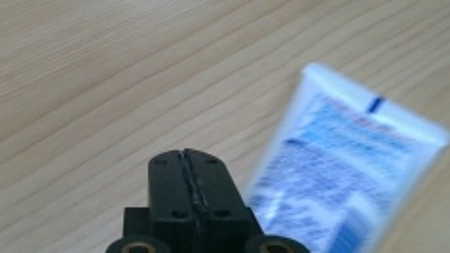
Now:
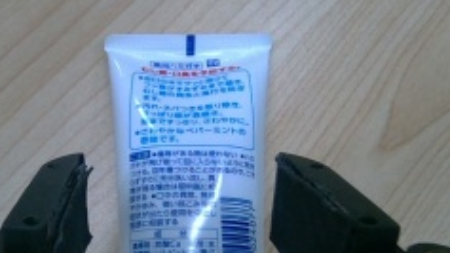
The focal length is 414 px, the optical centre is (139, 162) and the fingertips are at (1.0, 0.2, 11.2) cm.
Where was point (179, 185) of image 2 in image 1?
[315, 179]
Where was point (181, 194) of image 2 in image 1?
[312, 185]
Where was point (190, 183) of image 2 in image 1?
[325, 183]
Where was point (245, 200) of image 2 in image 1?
[367, 219]
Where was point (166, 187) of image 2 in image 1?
[303, 173]
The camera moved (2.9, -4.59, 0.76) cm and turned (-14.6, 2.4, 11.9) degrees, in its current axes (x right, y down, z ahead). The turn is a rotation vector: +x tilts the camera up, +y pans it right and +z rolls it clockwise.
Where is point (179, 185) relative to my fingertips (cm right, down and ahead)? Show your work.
Same point in image 1: (315, 179)
Lens distortion: small
Without the rotation = (315, 179) rotated by (14.6, -2.4, -11.9) degrees = (289, 37)
Parallax in y = 37 − 185 = -148 px
Pixels from centre = 37 − 162 = -125 px
Depth = (focal length × move down − pixels from centre × move ahead) / parallax = (414 × (-4.59) − (-125) × 0.76) / (-148) = (-1900.26 − (-95)) / (-148) = -1805.26 / (-148) = 12.2 cm
Right of the camera = (x − centre x) × depth / focal length = (179 − 139) × 12.2 / 414 = 1.2 cm
Down from the camera = (y − centre y) × depth / focal length = (185 − 162) × 12.2 / 414 = 0.7 cm
Offset = (right, down, depth) − fingertips = (1.2, 0.7, 12.2) − (1.0, 0.2, 11.2) = (0.2, 0.5, 1.0) cm
Between the fingers? maybe
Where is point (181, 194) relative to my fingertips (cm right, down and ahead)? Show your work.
Same point in image 1: (312, 185)
Lens distortion: small
Without the rotation = (312, 185) rotated by (14.6, -2.4, -11.9) degrees = (287, 44)
Parallax in y = 44 − 194 = -150 px
Pixels from centre = 44 − 162 = -118 px
Depth = (focal length × move down − pixels from centre × move ahead) / parallax = (414 × (-4.59) − (-118) × 0.76) / (-150) = (-1900.26 − (-89.68)) / (-150) = -1810.58 / (-150) = 12.1 cm
Right of the camera = (x − centre x) × depth / focal length = (181 − 139) × 12.1 / 414 = 1.2 cm
Down from the camera = (y − centre y) × depth / focal length = (194 − 162) × 12.1 / 414 = 0.9 cm
Offset = (right, down, depth) − fingertips = (1.2, 0.9, 12.1) − (1.0, 0.2, 11.2) = (0.2, 0.7, 0.9) cm
Between the fingers? maybe
